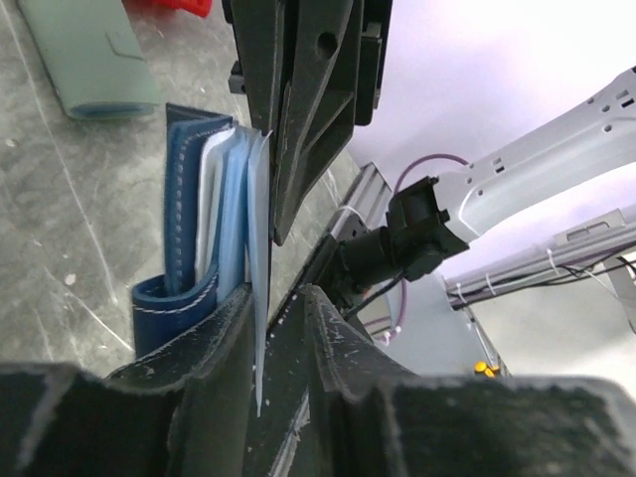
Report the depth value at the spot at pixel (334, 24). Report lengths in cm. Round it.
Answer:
16 cm from the camera.
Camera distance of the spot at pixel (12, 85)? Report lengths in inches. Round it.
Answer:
Looks like 11 in.
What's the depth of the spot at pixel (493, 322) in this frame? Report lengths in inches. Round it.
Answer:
39 in or so.
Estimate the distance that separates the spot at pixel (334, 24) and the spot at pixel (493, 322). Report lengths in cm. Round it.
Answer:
Somewhere around 96 cm.
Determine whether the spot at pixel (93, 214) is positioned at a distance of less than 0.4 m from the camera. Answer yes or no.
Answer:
Yes
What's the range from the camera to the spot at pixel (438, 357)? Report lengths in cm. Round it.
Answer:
Its depth is about 66 cm.
